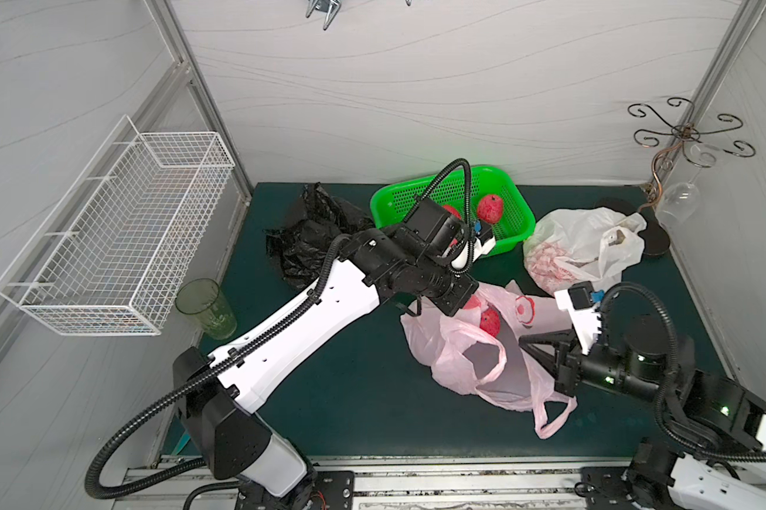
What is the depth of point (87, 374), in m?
0.681
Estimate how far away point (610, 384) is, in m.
0.560
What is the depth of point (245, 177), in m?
1.220
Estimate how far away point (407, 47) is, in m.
0.958
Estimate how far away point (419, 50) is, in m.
0.955
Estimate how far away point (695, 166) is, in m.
0.824
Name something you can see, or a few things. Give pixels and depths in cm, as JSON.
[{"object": "black plastic bag", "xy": [317, 225], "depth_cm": 97.6}, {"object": "clear glass on stand", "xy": [681, 197], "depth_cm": 89.2}, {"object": "bronze curled hook stand", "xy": [700, 150], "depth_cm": 83.1}, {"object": "white wire basket", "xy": [114, 249], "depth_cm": 70.4}, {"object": "green translucent cup", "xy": [198, 297], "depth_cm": 85.8}]
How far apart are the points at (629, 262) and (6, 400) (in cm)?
111.9
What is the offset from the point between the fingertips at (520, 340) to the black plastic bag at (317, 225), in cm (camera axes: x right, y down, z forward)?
-39.9, -17.9, 31.7
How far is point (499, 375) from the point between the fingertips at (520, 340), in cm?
7.5
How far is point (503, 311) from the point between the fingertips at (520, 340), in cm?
8.8
